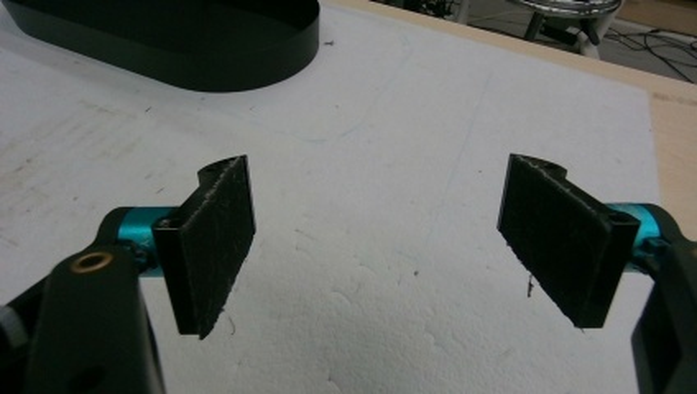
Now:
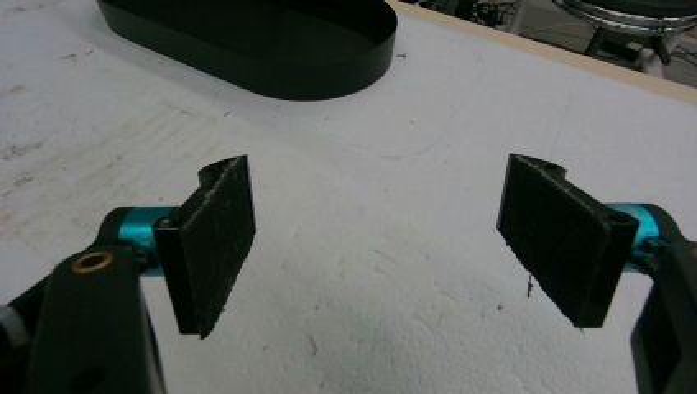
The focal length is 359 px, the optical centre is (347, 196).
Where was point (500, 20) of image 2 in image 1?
[448, 10]
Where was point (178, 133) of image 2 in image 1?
[95, 132]
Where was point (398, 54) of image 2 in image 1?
[325, 42]
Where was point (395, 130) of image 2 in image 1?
[320, 115]
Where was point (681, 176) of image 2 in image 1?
[585, 140]
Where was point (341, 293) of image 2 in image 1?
[260, 273]
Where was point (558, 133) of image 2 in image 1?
[477, 108]
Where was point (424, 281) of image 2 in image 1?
[344, 255]
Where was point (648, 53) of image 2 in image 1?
[584, 36]
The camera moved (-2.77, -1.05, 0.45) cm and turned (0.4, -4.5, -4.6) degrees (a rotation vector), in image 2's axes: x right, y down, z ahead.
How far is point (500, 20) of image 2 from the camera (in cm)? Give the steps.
In image 1: (448, 10)
Lens distortion: small
With the camera's turn undone = (448, 10) rotated by (-0.4, 4.5, 4.6) degrees = (494, 18)
Parallax in x = 494 - 500 = -6 px, too small to triangulate
Depth by eye ≈ 175.9 cm
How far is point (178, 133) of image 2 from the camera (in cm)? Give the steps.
In image 1: (95, 132)
Lens distortion: small
With the camera's turn undone = (95, 132) rotated by (-0.4, 4.5, 4.6) degrees = (141, 120)
Parallax in x = 141 - 178 = -37 px
Pixels from centre = 141 - 347 = -206 px
Depth = (focal length * move right - pixels from centre * move ahead) / parallax = (359 * (-2.77) - (-206) * 0.45) / (-37) = (-994.43 - (-92.7)) / (-37) = -901.73 / (-37) = 24.4 cm
